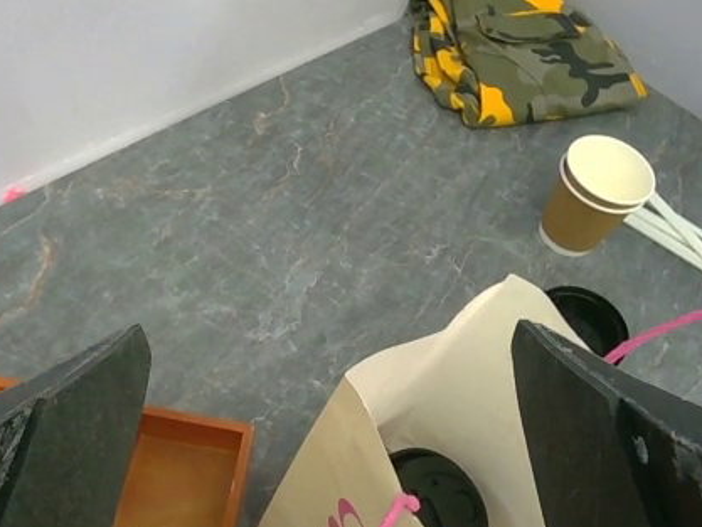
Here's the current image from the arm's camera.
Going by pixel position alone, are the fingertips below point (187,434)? no
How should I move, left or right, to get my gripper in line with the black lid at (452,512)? right
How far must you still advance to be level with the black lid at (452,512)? 0.054 m
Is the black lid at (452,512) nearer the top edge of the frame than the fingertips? no
